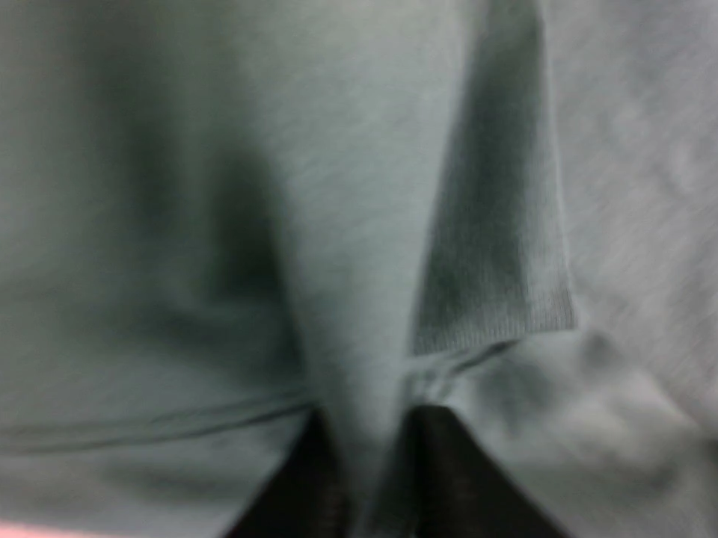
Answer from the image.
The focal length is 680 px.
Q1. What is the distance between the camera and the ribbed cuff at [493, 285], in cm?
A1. 12.2 cm.

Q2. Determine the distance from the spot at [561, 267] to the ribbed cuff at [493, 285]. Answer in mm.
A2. 13 mm.

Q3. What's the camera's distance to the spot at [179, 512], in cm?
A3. 12.5 cm.

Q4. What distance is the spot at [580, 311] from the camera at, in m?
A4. 0.129 m.

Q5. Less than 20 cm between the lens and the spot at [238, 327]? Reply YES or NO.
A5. YES.

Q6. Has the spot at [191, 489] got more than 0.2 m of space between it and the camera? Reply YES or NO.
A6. NO.

